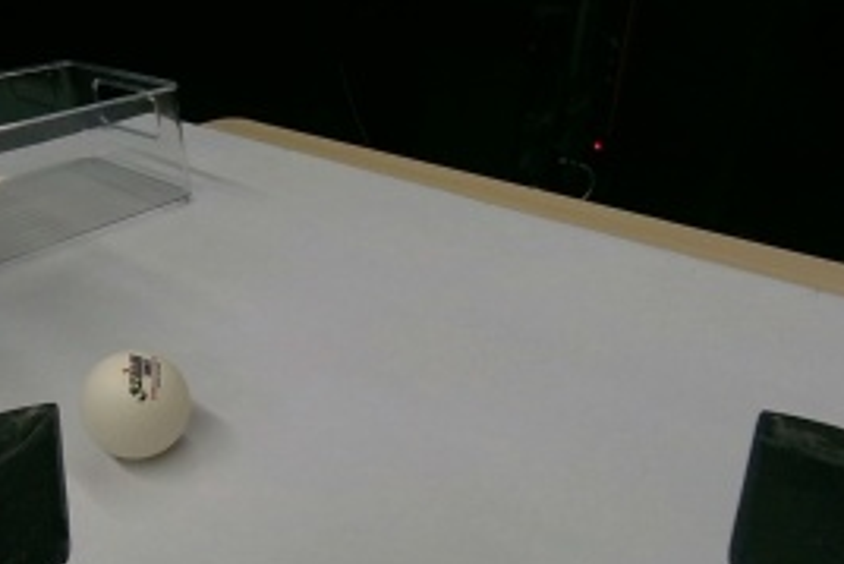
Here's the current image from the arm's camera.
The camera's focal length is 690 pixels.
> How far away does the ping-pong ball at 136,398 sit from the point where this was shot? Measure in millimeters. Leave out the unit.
237
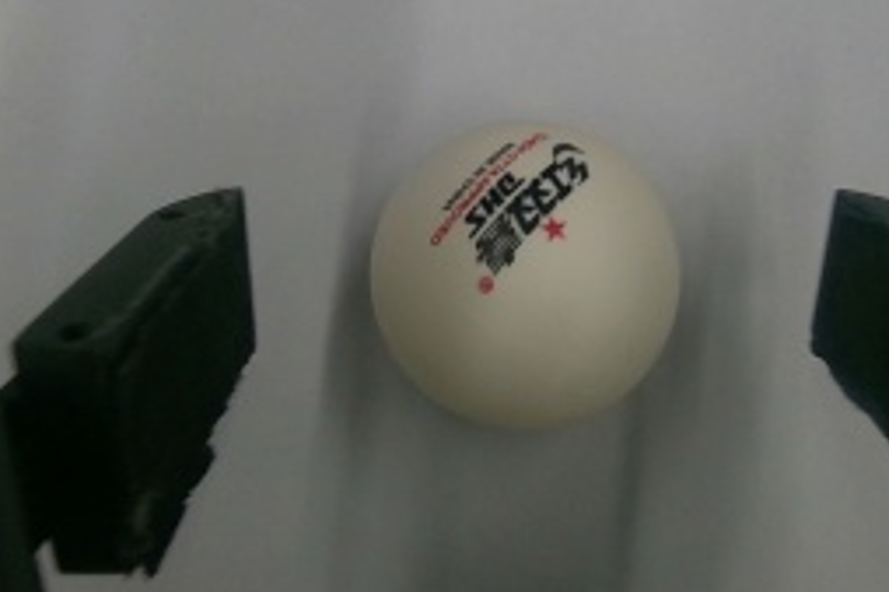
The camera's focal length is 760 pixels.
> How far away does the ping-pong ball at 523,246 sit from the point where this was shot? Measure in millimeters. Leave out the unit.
84
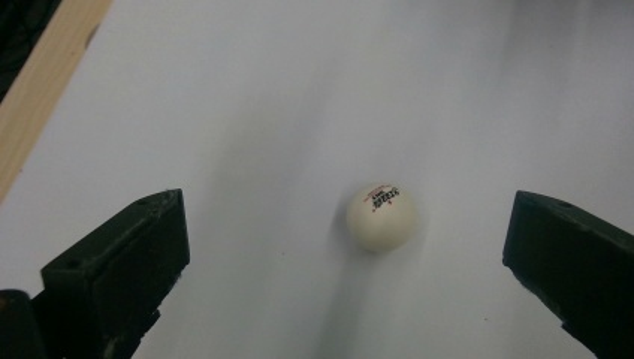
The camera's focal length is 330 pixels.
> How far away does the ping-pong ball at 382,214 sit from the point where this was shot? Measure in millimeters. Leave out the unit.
174
